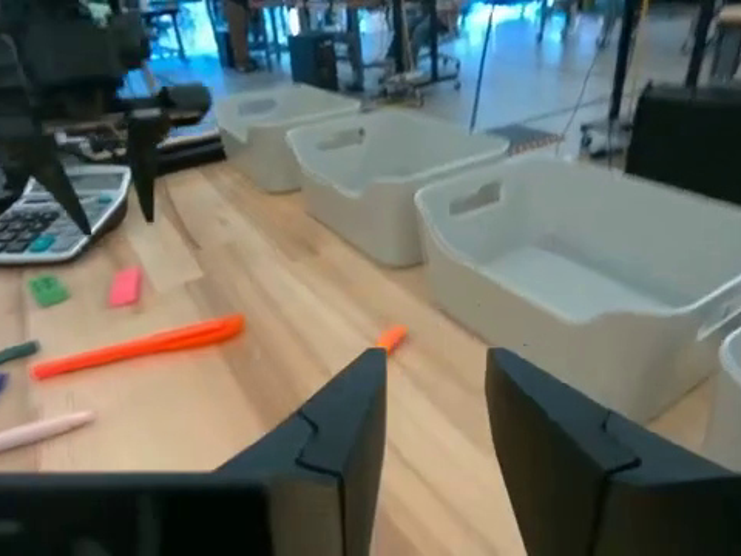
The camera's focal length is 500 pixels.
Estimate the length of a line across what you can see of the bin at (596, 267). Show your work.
True size ≈ 19.9 cm
Opposite edges: (447, 180), (719, 326)
Size in the image = sqrt((719 - 447)^2 + (326 - 180)^2) = 309 px
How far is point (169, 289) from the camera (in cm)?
41.3
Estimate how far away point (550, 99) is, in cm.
386.4
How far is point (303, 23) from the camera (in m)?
4.470
